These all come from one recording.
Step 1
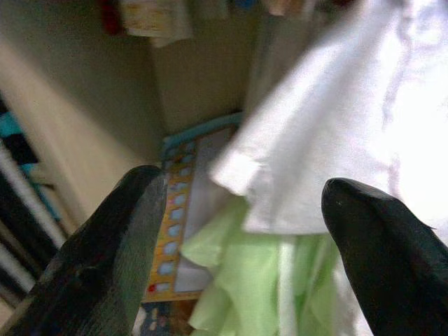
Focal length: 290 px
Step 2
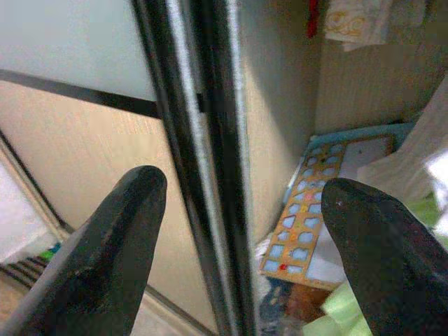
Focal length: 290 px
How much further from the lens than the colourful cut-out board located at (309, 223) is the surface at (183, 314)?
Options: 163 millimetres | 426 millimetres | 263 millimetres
163 millimetres
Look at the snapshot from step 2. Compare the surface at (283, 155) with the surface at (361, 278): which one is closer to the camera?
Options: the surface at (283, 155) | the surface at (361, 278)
the surface at (361, 278)
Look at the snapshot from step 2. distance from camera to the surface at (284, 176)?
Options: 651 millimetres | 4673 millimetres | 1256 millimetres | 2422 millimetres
651 millimetres
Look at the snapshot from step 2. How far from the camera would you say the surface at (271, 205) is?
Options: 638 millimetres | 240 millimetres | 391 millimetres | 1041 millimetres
638 millimetres
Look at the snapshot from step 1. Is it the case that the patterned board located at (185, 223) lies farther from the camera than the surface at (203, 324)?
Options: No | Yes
Yes
